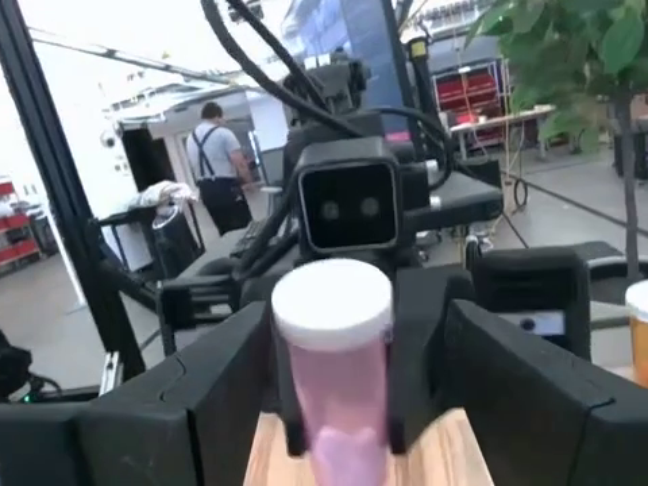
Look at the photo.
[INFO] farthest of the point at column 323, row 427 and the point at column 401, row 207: the point at column 401, row 207
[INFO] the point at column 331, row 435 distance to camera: 11.1 centimeters
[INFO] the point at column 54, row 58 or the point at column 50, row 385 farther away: the point at column 54, row 58
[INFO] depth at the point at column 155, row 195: 379.5 centimeters
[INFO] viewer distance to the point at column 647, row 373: 25.1 centimeters
